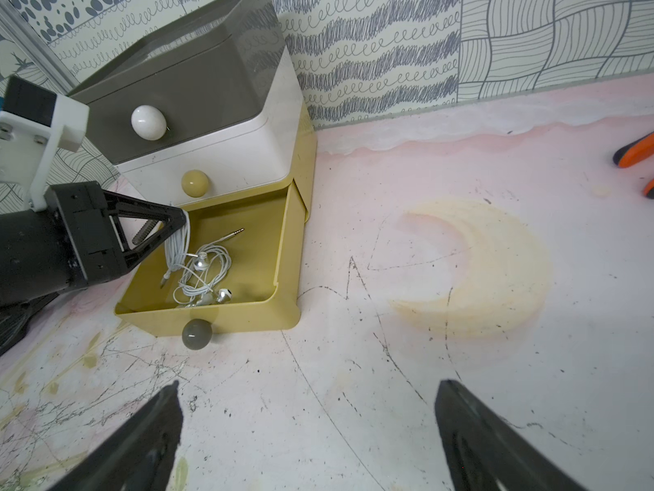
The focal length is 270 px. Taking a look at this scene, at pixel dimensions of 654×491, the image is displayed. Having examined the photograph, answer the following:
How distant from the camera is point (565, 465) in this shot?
17.9 cm

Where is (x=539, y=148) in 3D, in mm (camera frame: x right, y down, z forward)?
(241, -104, 331)

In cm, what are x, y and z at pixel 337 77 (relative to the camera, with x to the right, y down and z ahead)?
(1.6, -26.7, 46.5)

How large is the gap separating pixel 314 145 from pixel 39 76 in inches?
25.52

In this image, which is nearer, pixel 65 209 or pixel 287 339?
pixel 65 209

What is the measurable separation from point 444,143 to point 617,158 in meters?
0.164

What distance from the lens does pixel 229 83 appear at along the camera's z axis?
0.231m

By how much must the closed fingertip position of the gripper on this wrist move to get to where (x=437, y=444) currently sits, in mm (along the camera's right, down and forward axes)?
(82, 80, 103)

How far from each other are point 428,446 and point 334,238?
205 mm

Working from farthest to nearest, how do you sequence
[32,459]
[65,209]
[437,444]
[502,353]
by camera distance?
[32,459]
[502,353]
[437,444]
[65,209]

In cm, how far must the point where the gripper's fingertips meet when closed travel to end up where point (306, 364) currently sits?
17.0

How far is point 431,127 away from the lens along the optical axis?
0.412 meters

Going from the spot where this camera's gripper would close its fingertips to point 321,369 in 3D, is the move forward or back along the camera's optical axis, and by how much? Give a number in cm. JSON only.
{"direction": "forward", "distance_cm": 15.4}

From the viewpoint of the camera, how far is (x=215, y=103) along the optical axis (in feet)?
0.798

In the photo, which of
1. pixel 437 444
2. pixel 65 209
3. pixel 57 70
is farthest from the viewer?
pixel 57 70

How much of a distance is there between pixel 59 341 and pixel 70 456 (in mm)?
177

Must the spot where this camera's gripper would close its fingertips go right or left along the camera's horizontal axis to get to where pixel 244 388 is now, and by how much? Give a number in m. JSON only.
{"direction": "left", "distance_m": 0.073}

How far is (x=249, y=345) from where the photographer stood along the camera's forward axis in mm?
285

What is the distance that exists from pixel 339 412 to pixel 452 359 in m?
0.099

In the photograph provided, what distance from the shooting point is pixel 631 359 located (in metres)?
0.201

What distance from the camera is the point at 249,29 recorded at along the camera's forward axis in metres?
0.255

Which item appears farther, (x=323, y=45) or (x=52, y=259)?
(x=323, y=45)

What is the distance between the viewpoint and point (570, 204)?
0.918 ft

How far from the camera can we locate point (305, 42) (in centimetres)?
43.5

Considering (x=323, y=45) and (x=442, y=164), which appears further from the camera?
(x=323, y=45)

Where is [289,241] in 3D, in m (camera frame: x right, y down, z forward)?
(-0.042, -0.004, 0.291)

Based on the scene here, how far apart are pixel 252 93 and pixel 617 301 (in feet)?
1.087
